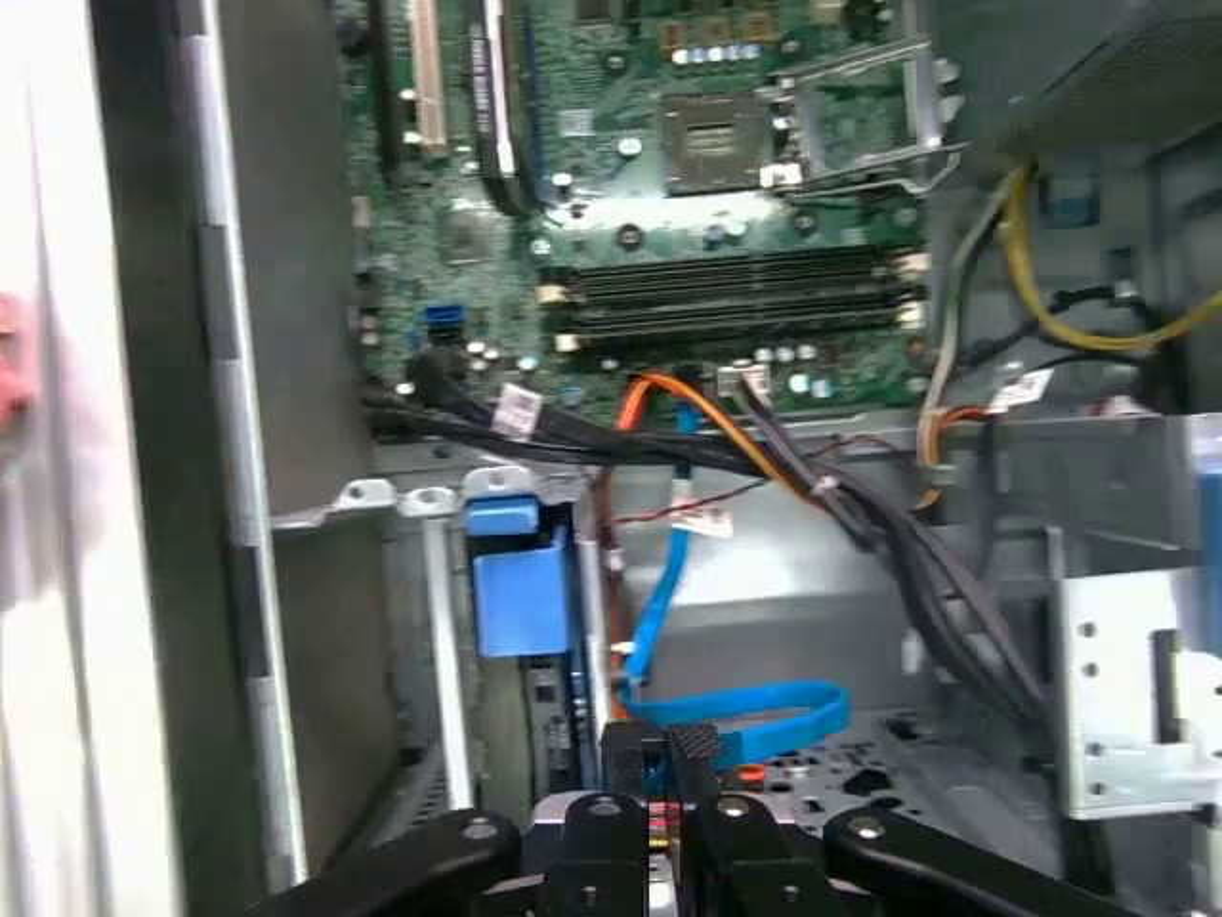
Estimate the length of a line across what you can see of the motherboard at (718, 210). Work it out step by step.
Actual size ≈ 25.0 cm
Edge pixels: (354, 210), (923, 210)
Size in pixels = 923 - 354 = 569 px
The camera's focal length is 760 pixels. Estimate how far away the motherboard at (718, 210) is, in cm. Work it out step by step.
Distance from the camera = focal length * actual size / size in pixels = 760 * 25.0 / 569 = 33.4 cm
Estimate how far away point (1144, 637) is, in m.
0.19
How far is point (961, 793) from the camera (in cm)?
28.1
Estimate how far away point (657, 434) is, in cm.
28.2
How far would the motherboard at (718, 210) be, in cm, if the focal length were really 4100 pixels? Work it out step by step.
Distance from the camera = focal length * actual size / size in pixels = 4100 * 25.0 / 569 = 180.1 cm
